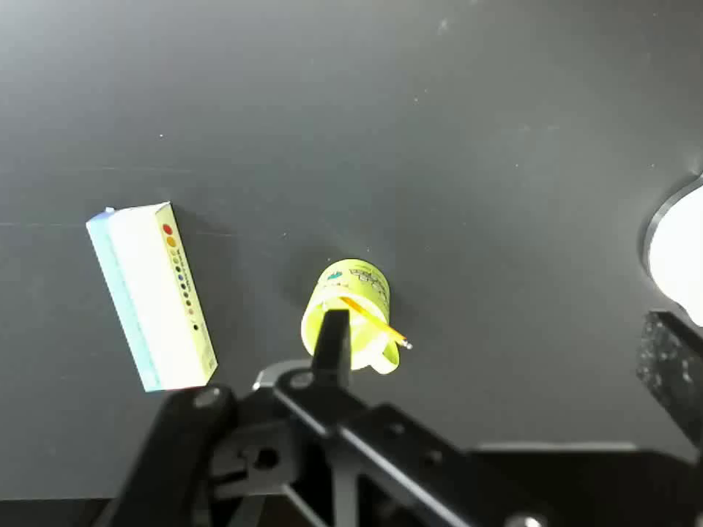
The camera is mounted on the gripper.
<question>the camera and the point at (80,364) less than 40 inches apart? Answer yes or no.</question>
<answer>Yes.</answer>
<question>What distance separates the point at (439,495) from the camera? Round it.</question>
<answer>About 3 inches from the camera.</answer>
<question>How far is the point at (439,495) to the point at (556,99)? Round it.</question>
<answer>Approximately 21 inches.</answer>
